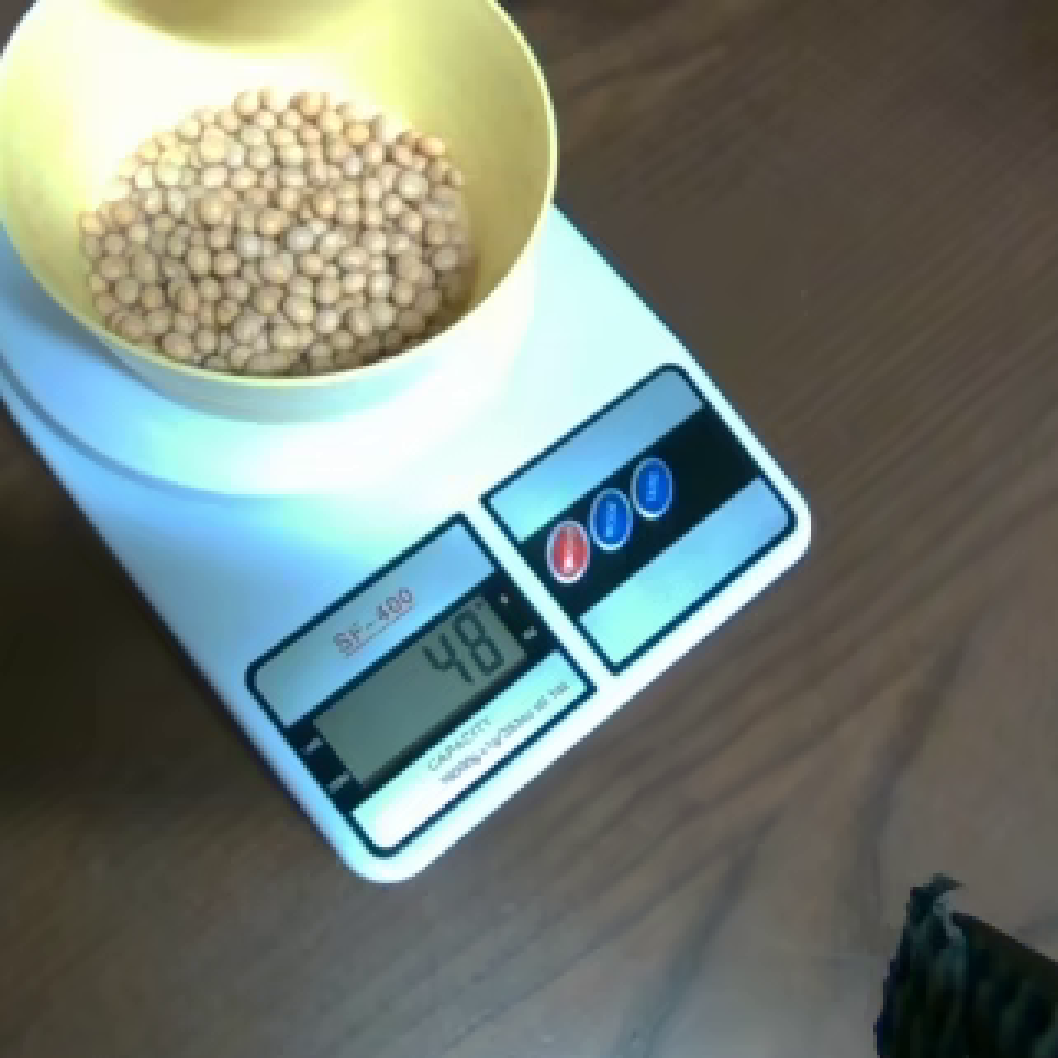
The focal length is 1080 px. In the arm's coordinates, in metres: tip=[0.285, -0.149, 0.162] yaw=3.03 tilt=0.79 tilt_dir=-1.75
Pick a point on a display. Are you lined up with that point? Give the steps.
Display: at (459, 660)
Where the gripper would land if it went straight down: (344, 966)
Offset right in the image ≈ 0.026 m
Offset up in the image ≈ 0.071 m
Image right, in the arm's axes = (cos(yaw), sin(yaw)) = (cos(3.03), sin(3.03)) = (-0.994, 0.111)
Image up, in the arm's axes = (-sin(yaw), cos(yaw)) = (-0.111, -0.994)
Move = offset right × image right + offset up × image up = 0.026 × (-0.994, 0.111) + 0.071 × (-0.111, -0.994) = (-0.034, -0.068) m
Target = tip + move = (0.285, -0.149) + (-0.034, -0.068) = (0.251, -0.217) m
Distance to move = √((-0.034)² + (-0.068)²) = 0.076 m
Lined up (within 0.02 m)? 0.076 ≥ 0.02, so no
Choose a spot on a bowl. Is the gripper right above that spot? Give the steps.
Bowl: at (113, 64)
Where the gripper would land if it went straight down: (344, 966)
Offset right in the image ≈ -0.059 m
Offset up in the image ≈ 0.199 m
Image right, in the arm's axes = (cos(yaw), sin(yaw)) = (cos(3.03), sin(3.03)) = (-0.994, 0.111)
Image up, in the arm's axes = (-sin(yaw), cos(yaw)) = (-0.111, -0.994)
Move = offset right × image right + offset up × image up = -0.059 × (-0.994, 0.111) + 0.199 × (-0.111, -0.994) = (0.037, -0.204) m
Target = tip + move = (0.285, -0.149) + (0.037, -0.204) = (0.322, -0.353) m
Distance to move = √(0.037² + (-0.204)²) = 0.207 m
Lined up (within 0.02 m)? 0.207 ≥ 0.02, so no
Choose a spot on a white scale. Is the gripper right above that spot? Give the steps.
White scale: at (436, 565)
Where the gripper would land if it went straight down: (344, 966)
Offset right in the image ≈ 0.020 m
Offset up in the image ≈ 0.094 m
Image right, in the arm's axes = (cos(yaw), sin(yaw)) = (cos(3.03), sin(3.03)) = (-0.994, 0.111)
Image up, in the arm's axes = (-sin(yaw), cos(yaw)) = (-0.111, -0.994)
Move = offset right × image right + offset up × image up = 0.020 × (-0.994, 0.111) + 0.094 × (-0.111, -0.994) = (-0.030, -0.091) m
Target = tip + move = (0.285, -0.149) + (-0.030, -0.091) = (0.255, -0.240) m
Distance to move = √((-0.030)² + (-0.091)²) = 0.096 m
Lined up (within 0.02 m)? 0.096 ≥ 0.02, so no
